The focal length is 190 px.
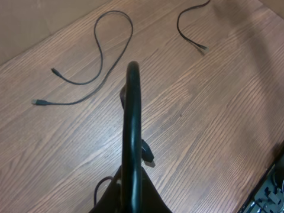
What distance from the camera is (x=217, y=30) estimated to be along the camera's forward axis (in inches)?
28.10

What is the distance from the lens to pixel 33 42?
1.888 feet

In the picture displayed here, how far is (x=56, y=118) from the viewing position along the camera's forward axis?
0.518m

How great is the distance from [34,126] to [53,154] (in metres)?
0.095

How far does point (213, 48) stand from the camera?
68.1cm

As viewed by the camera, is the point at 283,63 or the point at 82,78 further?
the point at 283,63

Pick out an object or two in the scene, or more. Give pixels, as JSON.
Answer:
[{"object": "held cable", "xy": [96, 190]}]

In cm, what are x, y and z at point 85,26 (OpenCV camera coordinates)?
(-19.0, -26.8, 63.4)

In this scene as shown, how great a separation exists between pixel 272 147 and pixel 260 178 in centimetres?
10.9

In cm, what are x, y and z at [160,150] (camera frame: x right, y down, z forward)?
(4.9, 12.1, 53.2)

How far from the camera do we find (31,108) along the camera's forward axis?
51.6 centimetres

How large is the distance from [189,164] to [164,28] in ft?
1.512

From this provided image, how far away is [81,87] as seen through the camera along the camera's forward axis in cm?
55.9

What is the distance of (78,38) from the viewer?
2.015 ft

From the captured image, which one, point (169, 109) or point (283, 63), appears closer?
point (169, 109)

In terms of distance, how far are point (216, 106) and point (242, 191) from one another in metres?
0.247

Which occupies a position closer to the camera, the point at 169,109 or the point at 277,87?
the point at 169,109

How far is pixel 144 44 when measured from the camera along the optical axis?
64.3 centimetres
